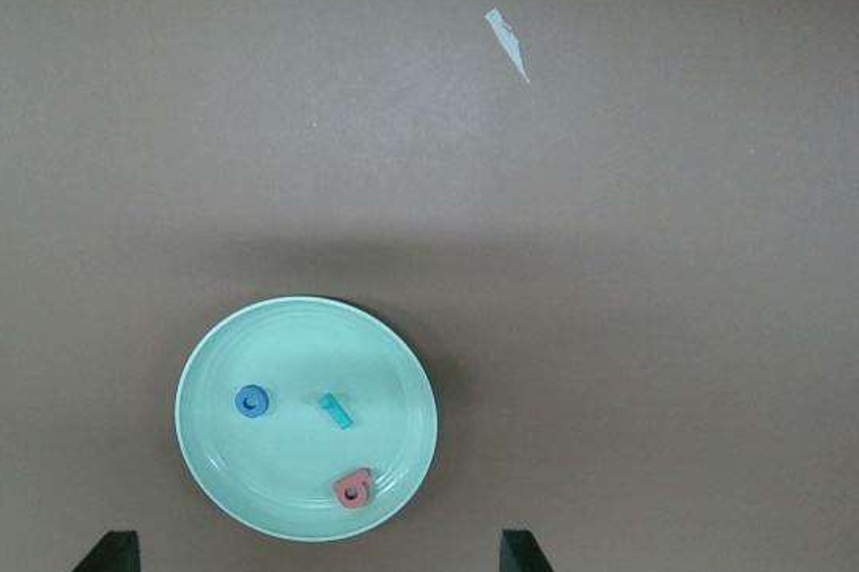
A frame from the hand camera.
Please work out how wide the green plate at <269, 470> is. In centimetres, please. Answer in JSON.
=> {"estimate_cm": 19.9}
